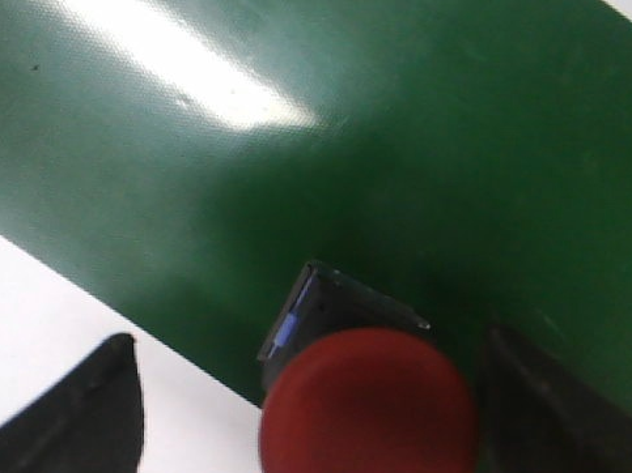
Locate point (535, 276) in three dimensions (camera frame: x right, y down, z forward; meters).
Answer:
(0.062, 0.011, 0.185)

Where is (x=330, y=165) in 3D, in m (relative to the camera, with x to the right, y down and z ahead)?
(0.004, -0.020, 0.179)

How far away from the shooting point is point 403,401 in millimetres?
107

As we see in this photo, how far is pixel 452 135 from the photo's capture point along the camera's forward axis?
178 mm

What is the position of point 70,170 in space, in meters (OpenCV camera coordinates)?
(-0.070, -0.019, 0.181)

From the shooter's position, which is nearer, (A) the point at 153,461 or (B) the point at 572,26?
(B) the point at 572,26

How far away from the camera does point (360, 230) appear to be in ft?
0.596

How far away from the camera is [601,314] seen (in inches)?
7.38

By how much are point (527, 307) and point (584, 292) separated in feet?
0.054

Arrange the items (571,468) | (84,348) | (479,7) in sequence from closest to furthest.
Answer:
(571,468)
(479,7)
(84,348)

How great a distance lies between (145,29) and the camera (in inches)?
6.83

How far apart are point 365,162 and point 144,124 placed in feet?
0.205

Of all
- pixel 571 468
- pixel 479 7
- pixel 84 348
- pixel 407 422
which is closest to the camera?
pixel 571 468

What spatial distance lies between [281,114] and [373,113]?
0.025 meters

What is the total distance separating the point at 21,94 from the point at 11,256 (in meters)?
0.101

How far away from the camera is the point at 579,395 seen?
0.296 ft

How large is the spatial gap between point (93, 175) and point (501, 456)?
0.130m

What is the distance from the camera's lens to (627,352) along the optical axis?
7.45 inches

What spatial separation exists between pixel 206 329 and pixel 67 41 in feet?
0.292

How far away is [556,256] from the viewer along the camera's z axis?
0.184 m

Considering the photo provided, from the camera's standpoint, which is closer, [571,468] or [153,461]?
[571,468]

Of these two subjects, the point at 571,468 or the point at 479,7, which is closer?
the point at 571,468

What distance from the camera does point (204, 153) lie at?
0.179m
